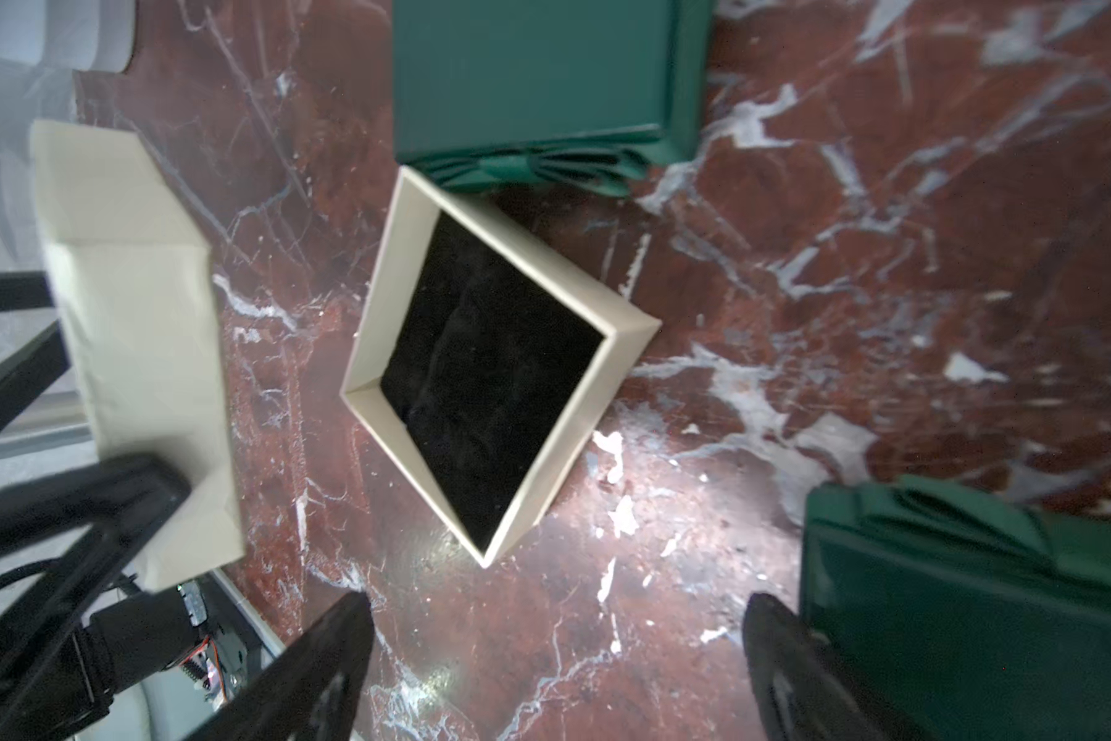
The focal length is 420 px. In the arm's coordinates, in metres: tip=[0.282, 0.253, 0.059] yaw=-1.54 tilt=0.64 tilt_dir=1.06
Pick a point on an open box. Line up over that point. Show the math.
Open box: at (566, 442)
Where the gripper would land: (640, 516)
Offset right in the image ≈ -0.015 m
Offset up in the image ≈ 0.027 m
Image right, in the arm's axes = (cos(yaw), sin(yaw)) = (cos(-1.54), sin(-1.54)) = (0.031, -1.000)
Image up, in the arm's axes = (-sin(yaw), cos(yaw)) = (1.000, 0.031)
Move = offset right × image right + offset up × image up = -0.015 × (0.031, -1.000) + 0.027 × (1.000, 0.031) = (0.027, 0.016) m
Goal = tip + move = (0.282, 0.253) + (0.027, 0.016) = (0.309, 0.269) m
Distance to move = √(0.027² + 0.016²) = 0.031 m
Lined up to begin with (within 0.02 m)? 0.031 ≥ 0.02, so no
